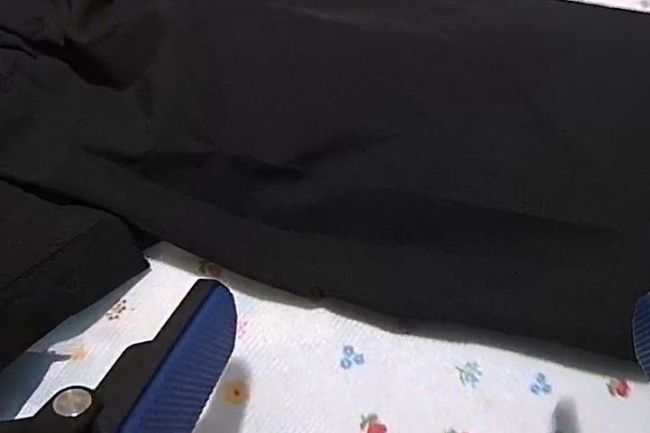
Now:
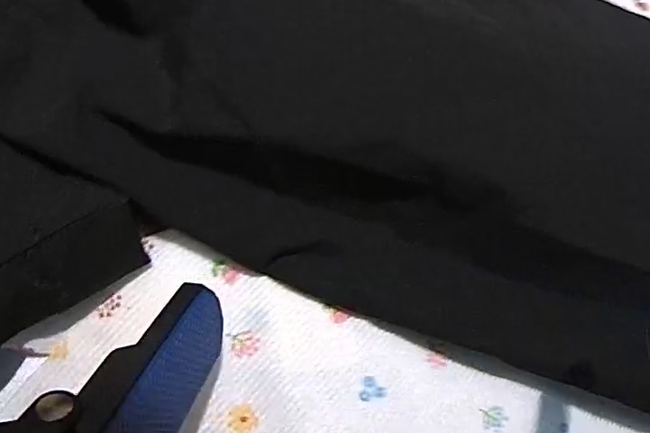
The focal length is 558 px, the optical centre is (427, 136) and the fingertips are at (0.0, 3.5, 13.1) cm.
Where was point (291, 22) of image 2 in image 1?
[246, 57]
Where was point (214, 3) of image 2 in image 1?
[181, 53]
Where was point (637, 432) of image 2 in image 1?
[620, 378]
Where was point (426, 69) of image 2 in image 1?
[367, 77]
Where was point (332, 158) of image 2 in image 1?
[290, 162]
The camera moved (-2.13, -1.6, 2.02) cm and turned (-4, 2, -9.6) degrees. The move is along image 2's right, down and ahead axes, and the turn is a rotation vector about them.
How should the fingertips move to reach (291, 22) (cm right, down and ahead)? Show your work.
In image 1: (246, 57)
Lens distortion: too large to triangulate
Estimated depth ≈ 14.3 cm
Right of the camera = (x − centre x) × depth ÷ focal length = (291 − 427) × 14.3 ÷ 558 = -3.5 cm
Down from the camera = (y − centre y) × depth ÷ focal length = (22 − 136) × 14.3 ÷ 558 = -2.9 cm
Offset = (right, down, depth) − fingertips = (-3.5, -2.9, 14.3) − (0.0, 3.5, 13.1) = (-3.5, -6.4, 1.2) cm
Between the fingers? no
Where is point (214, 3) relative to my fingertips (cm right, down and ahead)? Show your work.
In image 1: (181, 53)
Lens distortion: too large to triangulate
Estimated depth ≈ 13.6 cm
Right of the camera ≈ -5.6 cm
Down from the camera ≈ -3.5 cm
Offset = (right, down, depth) − fingertips = (-5.6, -3.5, 13.6) − (0.0, 3.5, 13.1) = (-5.6, -7.0, 0.5) cm
Between the fingers? no
